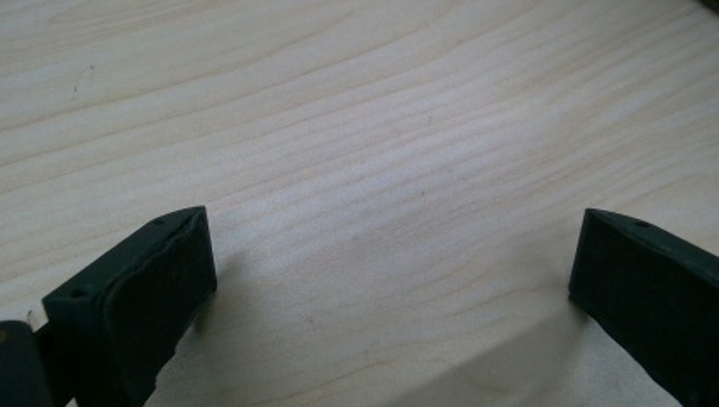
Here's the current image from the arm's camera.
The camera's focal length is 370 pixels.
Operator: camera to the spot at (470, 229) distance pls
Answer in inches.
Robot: 4.1 in.
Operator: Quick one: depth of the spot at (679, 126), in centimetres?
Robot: 11.8 cm.
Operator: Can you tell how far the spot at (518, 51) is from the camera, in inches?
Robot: 5.3 in.
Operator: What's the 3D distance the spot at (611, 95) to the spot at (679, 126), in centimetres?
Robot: 2.2 cm.
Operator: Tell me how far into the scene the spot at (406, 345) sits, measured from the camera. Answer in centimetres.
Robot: 9.0 cm.
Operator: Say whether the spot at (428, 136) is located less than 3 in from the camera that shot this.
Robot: No.
